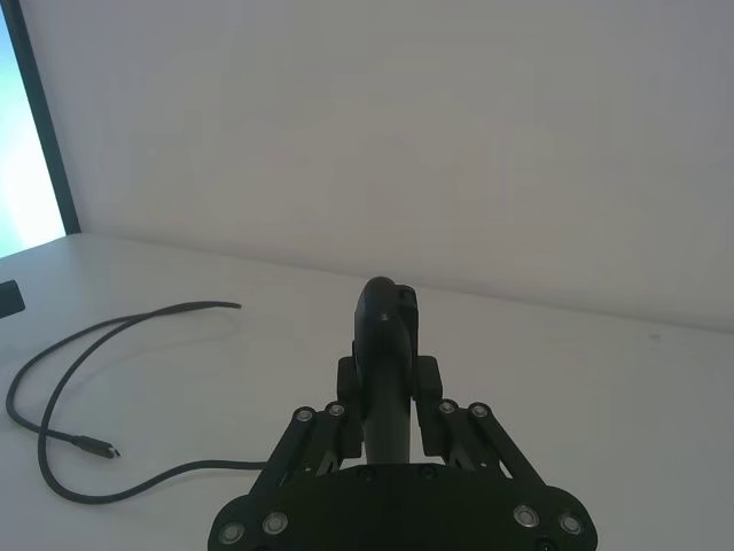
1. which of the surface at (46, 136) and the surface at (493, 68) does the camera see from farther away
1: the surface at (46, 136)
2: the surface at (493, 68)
1
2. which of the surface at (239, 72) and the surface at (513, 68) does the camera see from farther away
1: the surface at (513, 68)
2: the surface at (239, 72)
2
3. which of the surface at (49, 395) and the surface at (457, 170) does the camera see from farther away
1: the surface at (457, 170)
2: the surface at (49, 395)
1
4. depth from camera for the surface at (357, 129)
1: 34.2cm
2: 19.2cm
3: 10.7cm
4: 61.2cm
4
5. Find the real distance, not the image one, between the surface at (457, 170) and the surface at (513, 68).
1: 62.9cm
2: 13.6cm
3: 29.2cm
2
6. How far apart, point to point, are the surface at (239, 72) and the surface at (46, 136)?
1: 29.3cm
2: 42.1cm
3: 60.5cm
2
